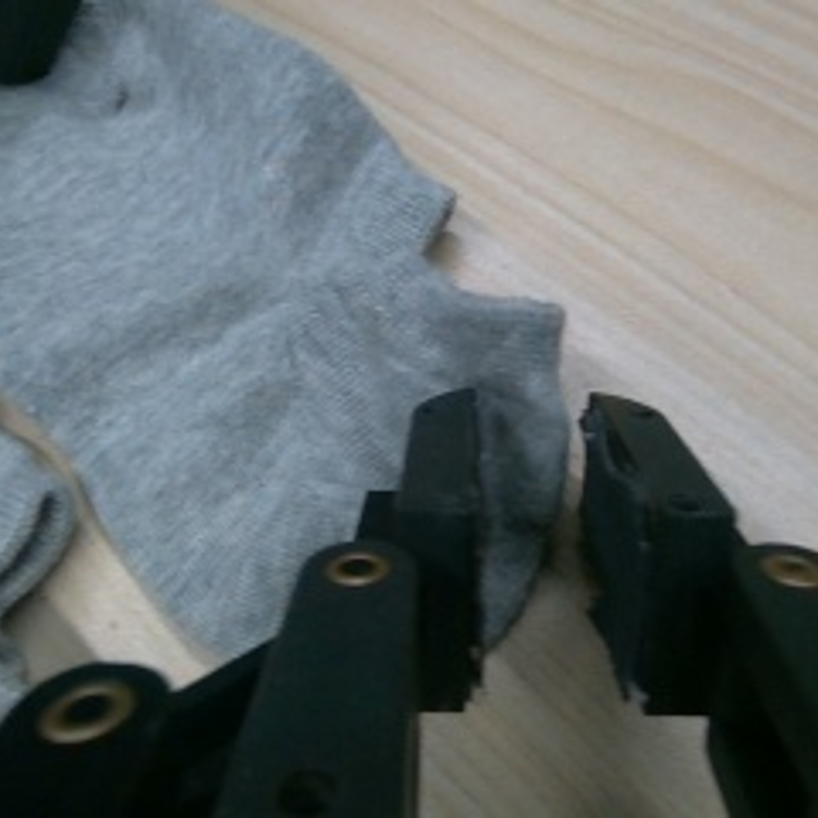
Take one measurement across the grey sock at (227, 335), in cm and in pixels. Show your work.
Physical size ≈ 6.8 cm
Endpoints: (71, 452), (432, 183)
Size in the image = √((432 - 71)² + (452 - 183)²) = 450 px
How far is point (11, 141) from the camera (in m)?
0.151
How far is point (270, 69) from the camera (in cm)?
13.3
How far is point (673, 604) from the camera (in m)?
0.072
